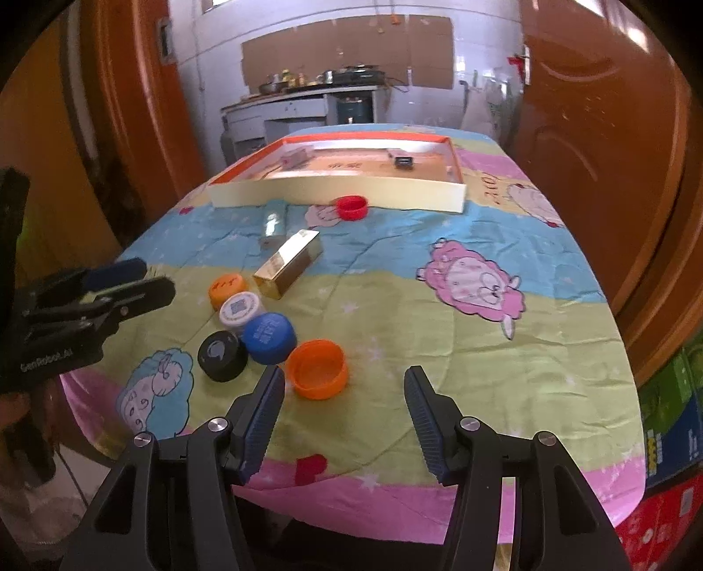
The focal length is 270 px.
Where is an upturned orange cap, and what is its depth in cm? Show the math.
Position in the image: (317, 369)
Endpoints: (309, 340), (324, 400)
Size in pixels = sqrt((324 - 309)^2 + (400 - 340)^2) = 62 px
Physical size: about 3.2 cm
Distance = focal length * physical size / size in pixels = 270 * 3.2 / 62 = 13.9 cm
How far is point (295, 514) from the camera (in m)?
0.090
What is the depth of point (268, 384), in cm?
10.0
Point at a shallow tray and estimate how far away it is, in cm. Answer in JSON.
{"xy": [334, 191], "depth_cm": 25.7}
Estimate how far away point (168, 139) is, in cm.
30.5
